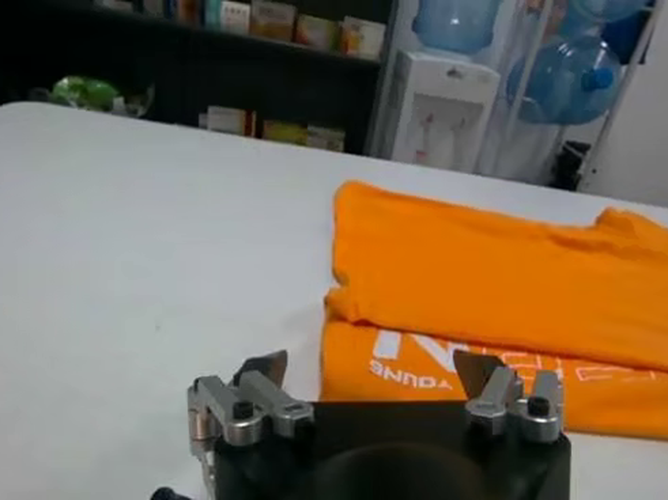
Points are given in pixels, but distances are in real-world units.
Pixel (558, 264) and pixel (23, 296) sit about 42.9 cm from each other.
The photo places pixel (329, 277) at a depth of 34.4 cm.
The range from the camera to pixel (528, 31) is 149.9 cm.
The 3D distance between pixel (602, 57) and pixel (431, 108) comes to 57.3 cm.
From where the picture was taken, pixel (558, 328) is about 32.2 cm away.
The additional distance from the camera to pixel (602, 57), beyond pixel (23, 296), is 112.1 cm.
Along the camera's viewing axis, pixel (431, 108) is 143.2 cm out.
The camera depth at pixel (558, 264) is 42.0 cm.
